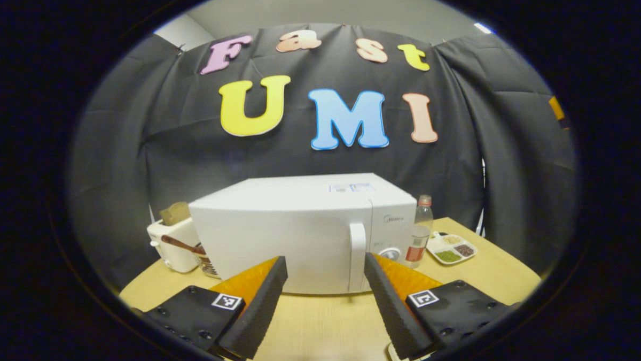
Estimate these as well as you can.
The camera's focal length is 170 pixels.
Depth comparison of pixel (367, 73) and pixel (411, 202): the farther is pixel (367, 73).
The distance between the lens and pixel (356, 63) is 71.6 centimeters.
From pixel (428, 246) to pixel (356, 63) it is 103.5 centimeters.
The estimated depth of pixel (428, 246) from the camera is 47.3 centimeters.
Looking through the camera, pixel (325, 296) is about 32.7 centimeters away.
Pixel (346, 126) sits 74.5 centimeters from the camera.
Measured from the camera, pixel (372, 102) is 73.9 centimeters away.
